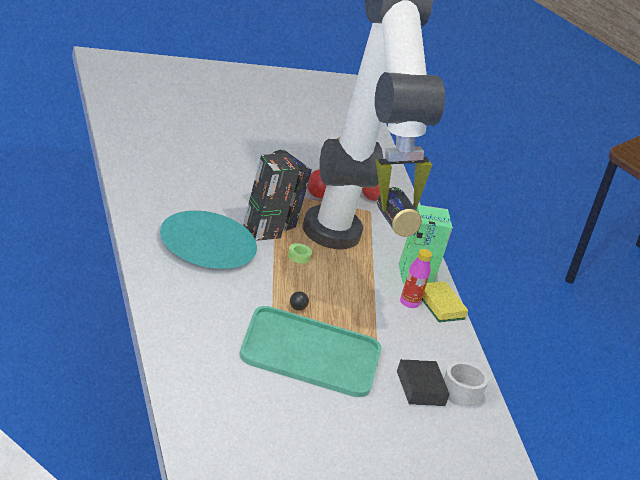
### Give me the depth of the tray near 311,351.
[A] 2.9 metres
[B] 4.4 metres
[B] 4.4 metres

### How far is the box near 422,382 from me, looking through this camera?
[A] 2.1 metres
[B] 1.0 metres
[C] 8.8 metres
[D] 4.3 metres
[D] 4.3 metres

### Could you estimate how much farther the spot at 119,66 is from the camera than the spot at 375,386?
[A] 0.9 metres
[B] 0.5 metres
[C] 1.5 metres
[A] 0.9 metres

### Camera-to-spot at 387,139 range?
[A] 3.4 metres
[B] 11.8 metres
[C] 5.2 metres
[D] 7.8 metres
[C] 5.2 metres

### Which is at a greater distance from the camera, the spot at 99,193 or the spot at 344,169?
[A] the spot at 99,193
[B] the spot at 344,169
[A] the spot at 99,193

### So how far is the spot at 387,139 from the box near 422,382?
[A] 2.8 metres
[B] 1.7 metres
[C] 1.0 metres
[D] 0.6 metres
[C] 1.0 metres

### What distance is the spot at 467,357 from the camera at?
[A] 2.4 metres
[B] 4.5 metres
[B] 4.5 metres

### Next, the distance between the spot at 467,357 and the spot at 375,386.
[A] 0.4 metres
[B] 0.3 metres
[B] 0.3 metres

